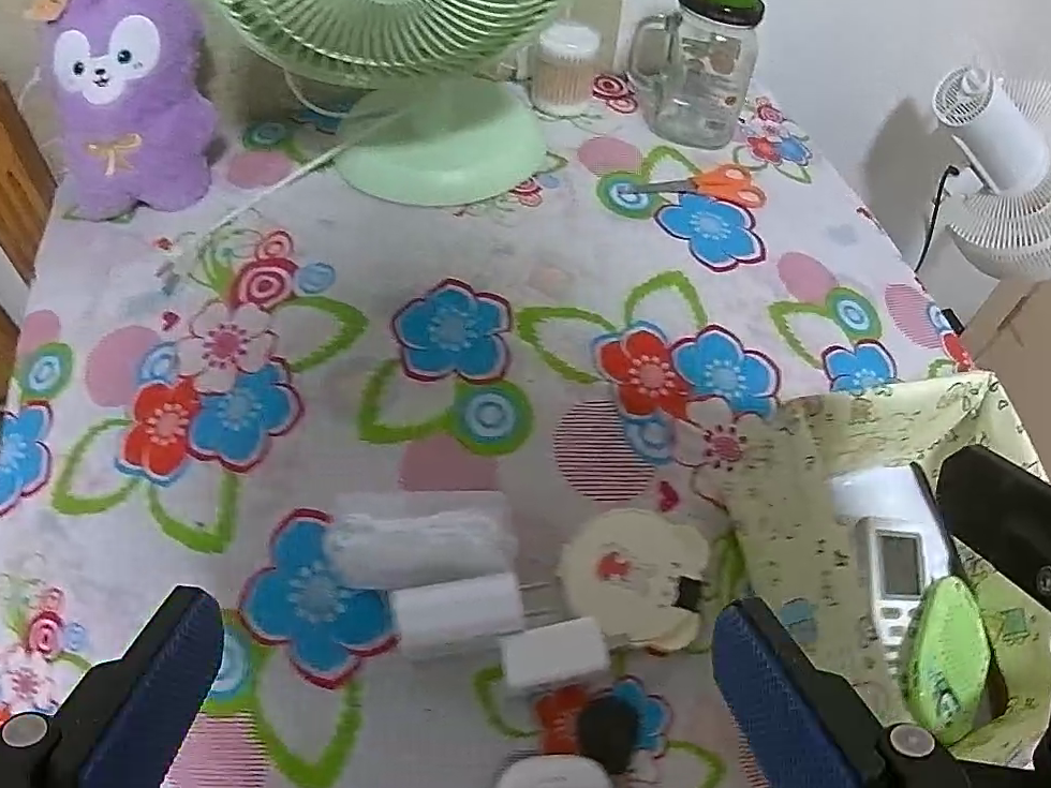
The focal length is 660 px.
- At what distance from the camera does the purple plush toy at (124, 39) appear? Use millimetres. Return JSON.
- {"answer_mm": 381}
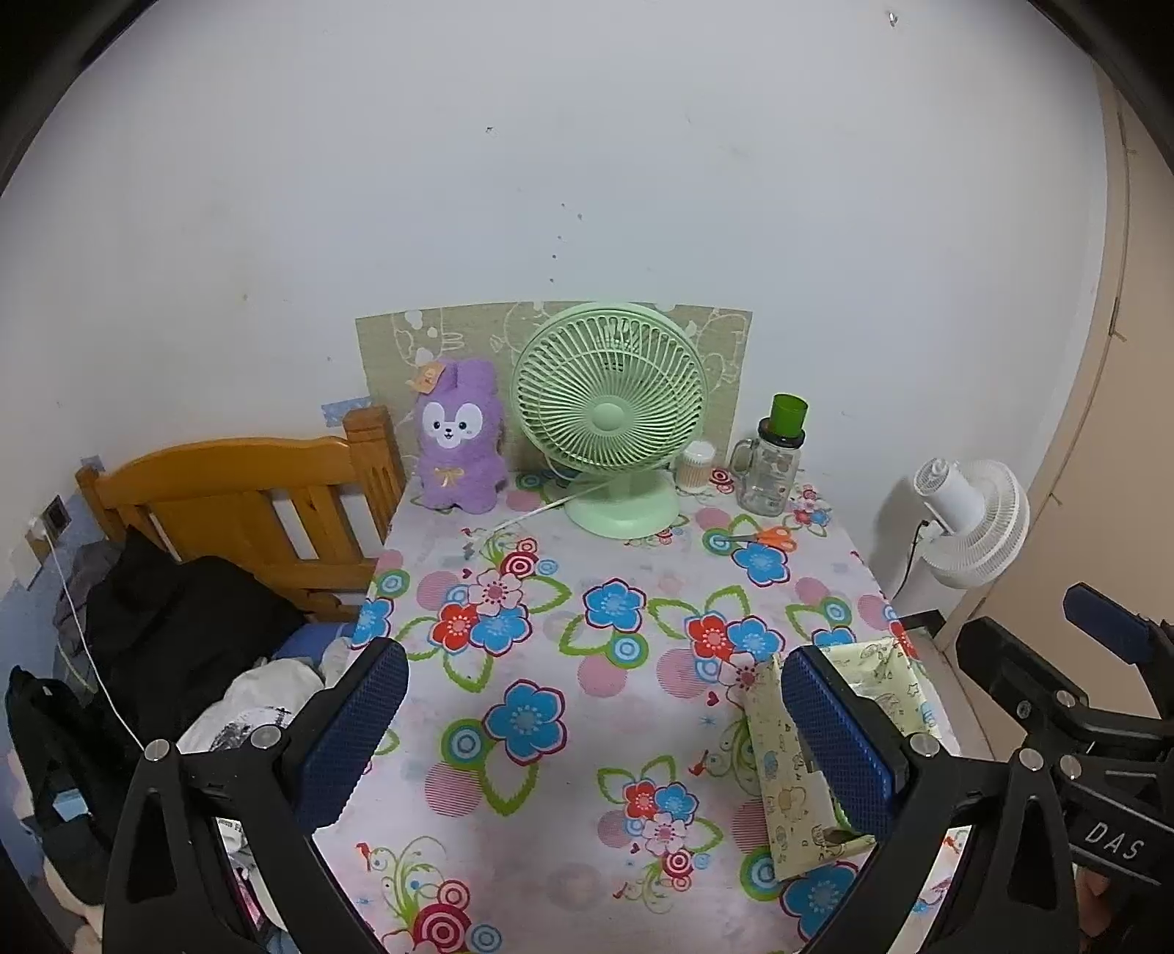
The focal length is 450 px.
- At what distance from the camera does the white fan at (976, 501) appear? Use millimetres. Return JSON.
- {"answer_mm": 658}
